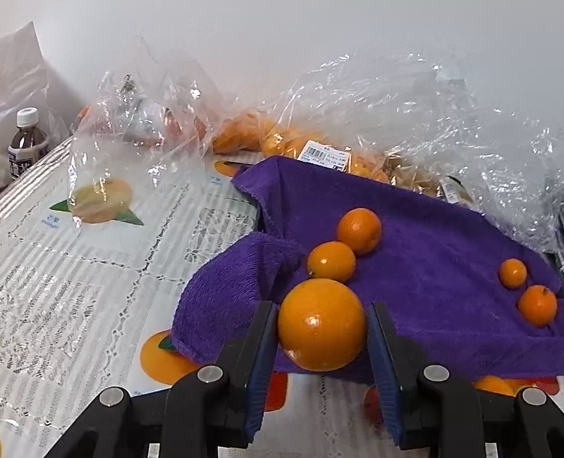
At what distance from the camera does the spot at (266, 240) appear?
Approximately 223 millimeters.
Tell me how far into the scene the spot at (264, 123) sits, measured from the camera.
Approximately 414 millimeters.
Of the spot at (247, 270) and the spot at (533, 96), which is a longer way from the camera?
The spot at (533, 96).
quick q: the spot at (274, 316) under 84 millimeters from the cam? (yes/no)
No.
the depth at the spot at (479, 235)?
Approximately 353 millimeters.
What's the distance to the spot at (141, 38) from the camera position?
Approximately 420 millimeters.
